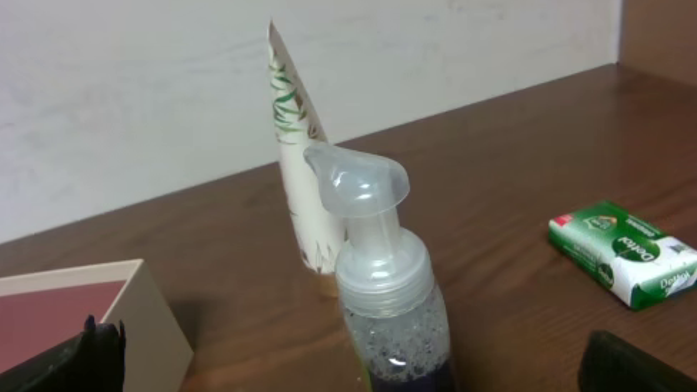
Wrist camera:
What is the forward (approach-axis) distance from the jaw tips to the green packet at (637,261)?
184 mm

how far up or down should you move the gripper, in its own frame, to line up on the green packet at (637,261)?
92 mm down

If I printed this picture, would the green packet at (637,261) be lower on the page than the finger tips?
no

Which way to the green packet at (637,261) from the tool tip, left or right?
right

